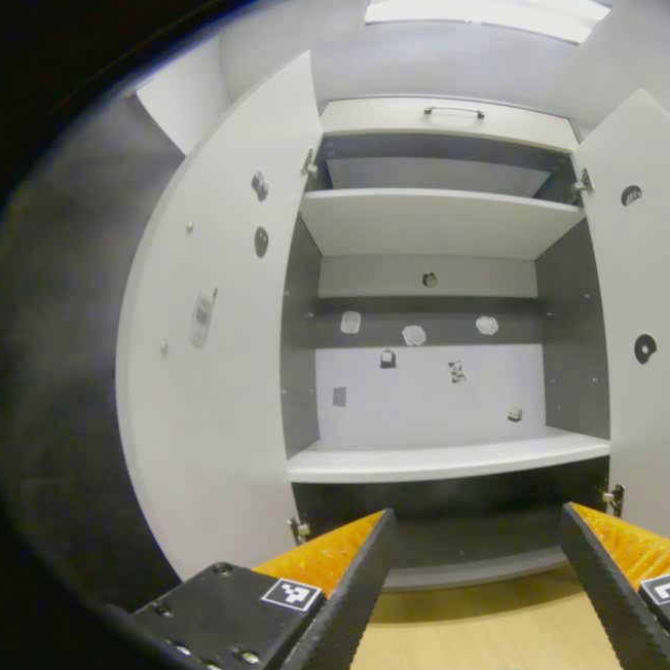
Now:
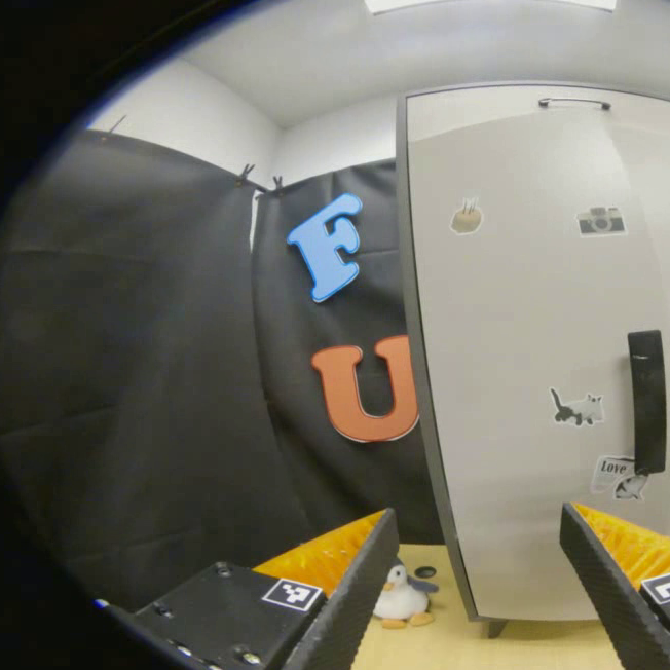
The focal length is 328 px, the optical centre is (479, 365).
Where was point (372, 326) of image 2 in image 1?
hidden
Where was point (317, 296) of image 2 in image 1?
hidden
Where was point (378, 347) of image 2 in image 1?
hidden
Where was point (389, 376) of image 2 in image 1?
hidden
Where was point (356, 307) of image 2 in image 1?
hidden
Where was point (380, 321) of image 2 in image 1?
hidden
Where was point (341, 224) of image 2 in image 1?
hidden
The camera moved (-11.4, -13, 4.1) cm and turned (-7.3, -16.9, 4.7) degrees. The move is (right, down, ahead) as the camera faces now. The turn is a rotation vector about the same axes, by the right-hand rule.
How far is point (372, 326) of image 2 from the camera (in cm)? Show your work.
In image 1: hidden, so can't triangulate
Depth ≈ 86.8 cm
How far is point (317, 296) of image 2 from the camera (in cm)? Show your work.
In image 1: hidden, so can't triangulate
Depth ≈ 84.8 cm
